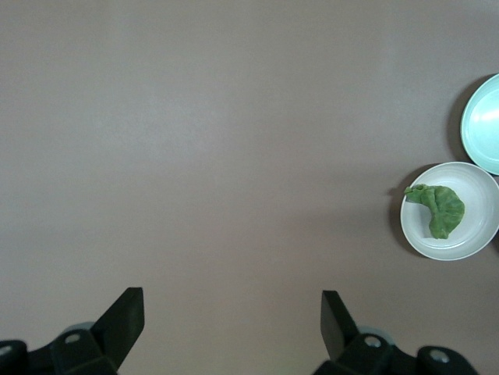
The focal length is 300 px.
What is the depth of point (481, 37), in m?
0.562
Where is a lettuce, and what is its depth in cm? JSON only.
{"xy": [438, 207], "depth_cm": 58.8}
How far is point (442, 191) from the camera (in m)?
0.585
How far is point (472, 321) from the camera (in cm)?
64.3
